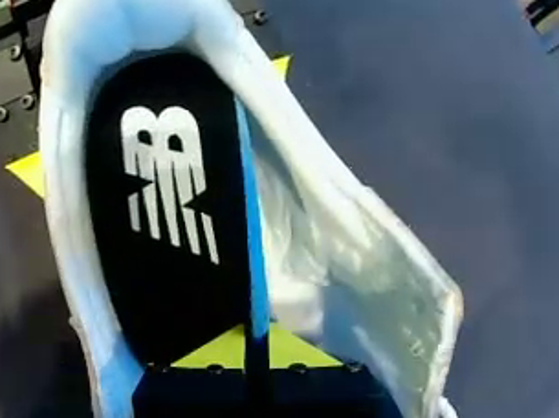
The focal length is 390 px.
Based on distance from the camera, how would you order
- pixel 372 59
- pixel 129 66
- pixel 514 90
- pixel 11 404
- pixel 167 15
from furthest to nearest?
pixel 514 90 → pixel 372 59 → pixel 11 404 → pixel 129 66 → pixel 167 15

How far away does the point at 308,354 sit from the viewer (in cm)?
9.7

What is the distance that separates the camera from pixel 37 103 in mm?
118

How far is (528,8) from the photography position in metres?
0.872

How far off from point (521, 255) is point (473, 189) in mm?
63

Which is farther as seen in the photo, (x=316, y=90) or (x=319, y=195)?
(x=316, y=90)

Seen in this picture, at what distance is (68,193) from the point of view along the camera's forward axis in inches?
3.67

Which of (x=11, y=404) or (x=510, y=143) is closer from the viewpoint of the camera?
(x=11, y=404)

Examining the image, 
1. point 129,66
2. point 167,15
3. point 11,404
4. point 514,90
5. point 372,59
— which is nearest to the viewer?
point 167,15

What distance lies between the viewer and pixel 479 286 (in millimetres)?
218

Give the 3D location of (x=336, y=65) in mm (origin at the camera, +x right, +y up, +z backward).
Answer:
(34, 84, -215)

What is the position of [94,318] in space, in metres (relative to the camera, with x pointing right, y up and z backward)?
(-0.051, -0.031, -0.096)

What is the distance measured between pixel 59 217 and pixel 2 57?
0.250ft

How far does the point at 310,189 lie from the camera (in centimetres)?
10.1

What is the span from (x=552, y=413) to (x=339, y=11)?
34.7cm

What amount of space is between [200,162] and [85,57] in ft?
0.153

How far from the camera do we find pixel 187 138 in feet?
0.373

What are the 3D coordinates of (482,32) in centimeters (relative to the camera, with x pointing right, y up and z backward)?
(16.5, 13.7, -25.5)

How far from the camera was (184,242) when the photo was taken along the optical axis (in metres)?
0.117

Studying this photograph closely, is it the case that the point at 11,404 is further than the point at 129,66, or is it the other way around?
the point at 11,404

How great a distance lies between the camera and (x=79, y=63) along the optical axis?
8.4 cm

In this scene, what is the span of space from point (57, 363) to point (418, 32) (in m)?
0.296

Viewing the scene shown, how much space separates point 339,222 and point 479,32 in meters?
0.252
